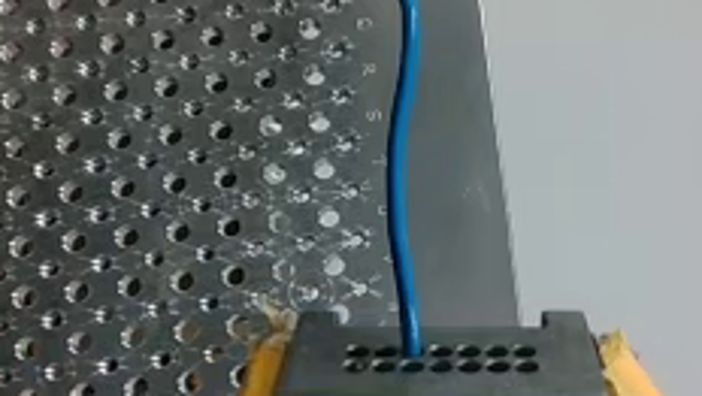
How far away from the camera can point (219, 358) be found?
363 millimetres

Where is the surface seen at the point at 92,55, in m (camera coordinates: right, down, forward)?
(-0.105, -0.057, 0.385)

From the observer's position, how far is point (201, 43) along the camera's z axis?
38.5cm

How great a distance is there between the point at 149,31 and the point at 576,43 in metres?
0.178

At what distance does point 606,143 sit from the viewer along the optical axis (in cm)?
37.8

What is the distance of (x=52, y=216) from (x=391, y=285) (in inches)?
5.42

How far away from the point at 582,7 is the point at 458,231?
0.370ft

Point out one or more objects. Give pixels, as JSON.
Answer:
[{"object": "blue cable", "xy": [403, 158]}, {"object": "black connector", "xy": [440, 388]}]

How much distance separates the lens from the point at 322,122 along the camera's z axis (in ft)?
1.247

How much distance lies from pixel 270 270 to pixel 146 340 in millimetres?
55

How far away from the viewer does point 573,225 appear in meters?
0.371

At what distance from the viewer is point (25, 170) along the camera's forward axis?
0.376 meters

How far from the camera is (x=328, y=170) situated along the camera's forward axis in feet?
1.234

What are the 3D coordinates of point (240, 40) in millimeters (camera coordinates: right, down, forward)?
(-45, -65, 385)

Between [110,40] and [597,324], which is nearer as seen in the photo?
[597,324]

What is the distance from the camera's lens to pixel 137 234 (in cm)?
37.2
